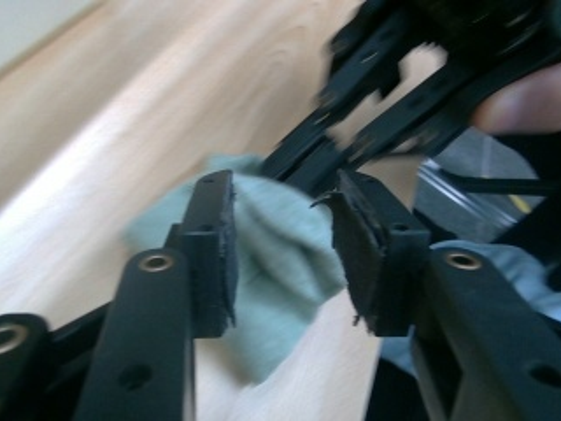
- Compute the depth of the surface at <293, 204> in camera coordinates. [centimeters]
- About 15.3 centimeters from the camera.
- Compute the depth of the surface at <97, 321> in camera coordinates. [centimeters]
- About 6.6 centimeters from the camera.
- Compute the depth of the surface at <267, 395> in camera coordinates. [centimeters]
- About 15.5 centimeters from the camera.
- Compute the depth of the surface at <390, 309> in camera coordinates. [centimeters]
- About 8.0 centimeters from the camera.
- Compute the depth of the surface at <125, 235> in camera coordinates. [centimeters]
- About 15.7 centimeters from the camera.
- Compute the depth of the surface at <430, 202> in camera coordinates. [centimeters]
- About 95.4 centimeters from the camera.
